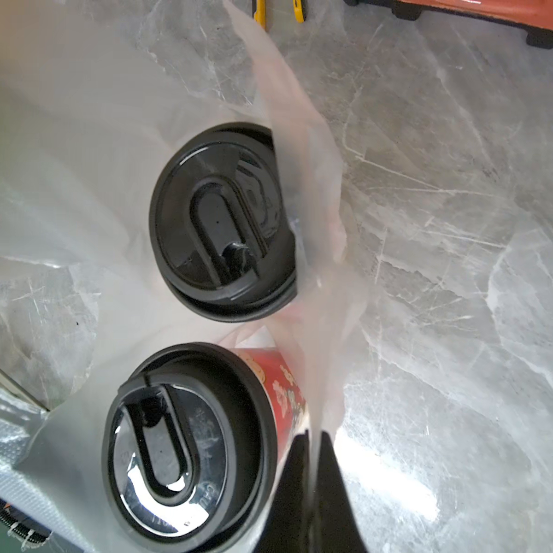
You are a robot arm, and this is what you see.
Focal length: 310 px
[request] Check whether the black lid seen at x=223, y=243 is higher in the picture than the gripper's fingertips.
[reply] Yes
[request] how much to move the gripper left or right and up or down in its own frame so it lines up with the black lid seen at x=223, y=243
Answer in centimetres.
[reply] Left 3.5 centimetres, up 4.0 centimetres
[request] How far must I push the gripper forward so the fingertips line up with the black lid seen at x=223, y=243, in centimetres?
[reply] 6.2 centimetres
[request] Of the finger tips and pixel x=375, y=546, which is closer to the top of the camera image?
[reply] The finger tips
